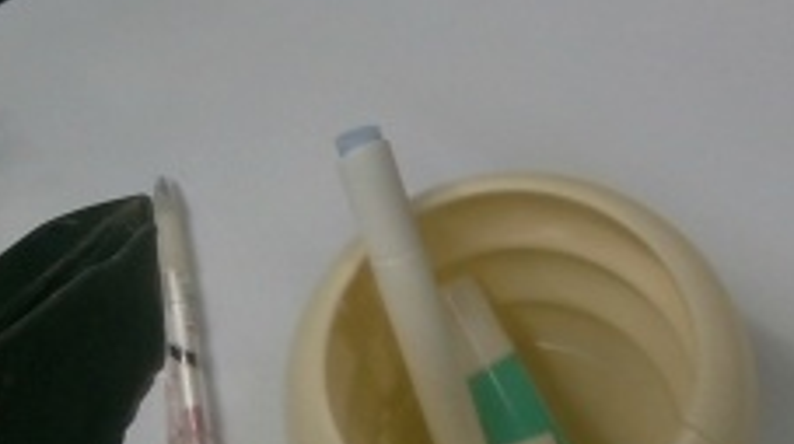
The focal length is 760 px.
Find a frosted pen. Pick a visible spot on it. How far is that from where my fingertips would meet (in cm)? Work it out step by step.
Where the fingertips would meet: pixel (495, 246), depth ≈ 11.2 cm
Frosted pen: pixel (428, 344), depth ≈ 17.4 cm
Forward = object depth − fingertip depth = 17.4 − 11.2 = 6.2 cm
Right of the fingertips ≈ -1.0 cm
Down from the fingertips ≈ 2.7 cm
Straight-line distance = √(forward² + right² + down²) = √(6.2² + (-1.0)² + 2.7²) = 6.8 cm
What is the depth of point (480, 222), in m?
0.194
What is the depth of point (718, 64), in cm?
32.3
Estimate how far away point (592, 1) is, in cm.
35.8
